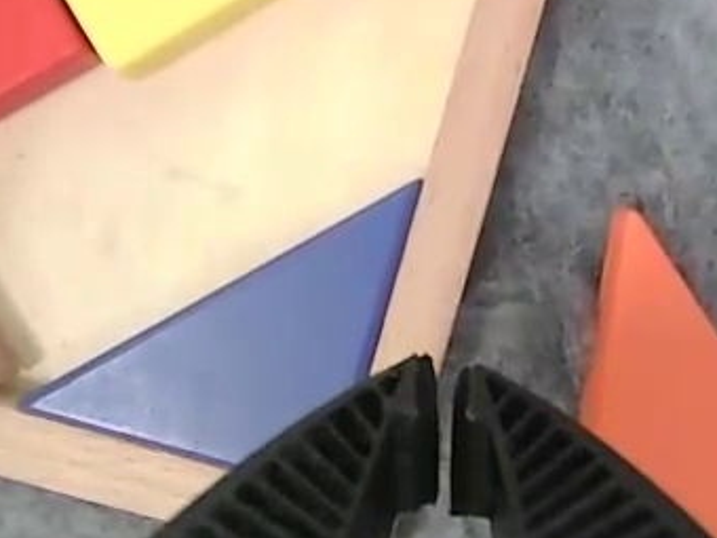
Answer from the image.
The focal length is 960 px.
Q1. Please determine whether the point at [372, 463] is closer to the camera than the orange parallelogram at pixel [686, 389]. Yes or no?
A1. yes

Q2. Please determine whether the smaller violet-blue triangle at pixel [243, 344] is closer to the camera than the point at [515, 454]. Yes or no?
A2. no

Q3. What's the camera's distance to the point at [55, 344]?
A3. about 15.9 centimeters

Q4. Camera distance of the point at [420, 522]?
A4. about 15.4 centimeters

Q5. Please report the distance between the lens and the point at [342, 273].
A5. about 14.4 centimeters

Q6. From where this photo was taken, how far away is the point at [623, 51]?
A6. about 14.6 centimeters

